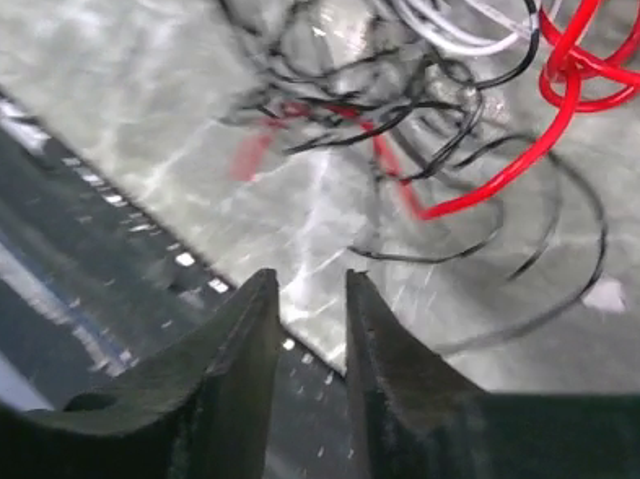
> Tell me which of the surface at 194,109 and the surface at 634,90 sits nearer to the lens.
The surface at 634,90
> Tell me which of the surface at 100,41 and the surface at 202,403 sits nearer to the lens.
The surface at 202,403
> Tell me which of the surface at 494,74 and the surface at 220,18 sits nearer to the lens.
The surface at 494,74
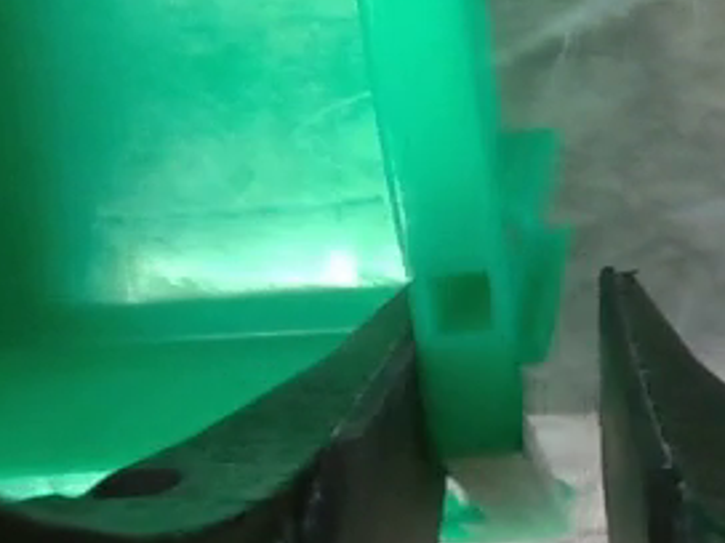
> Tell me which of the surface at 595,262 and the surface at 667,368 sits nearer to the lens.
The surface at 667,368
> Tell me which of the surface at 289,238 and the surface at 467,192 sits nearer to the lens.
The surface at 467,192
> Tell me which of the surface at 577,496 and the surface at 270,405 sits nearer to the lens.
The surface at 270,405
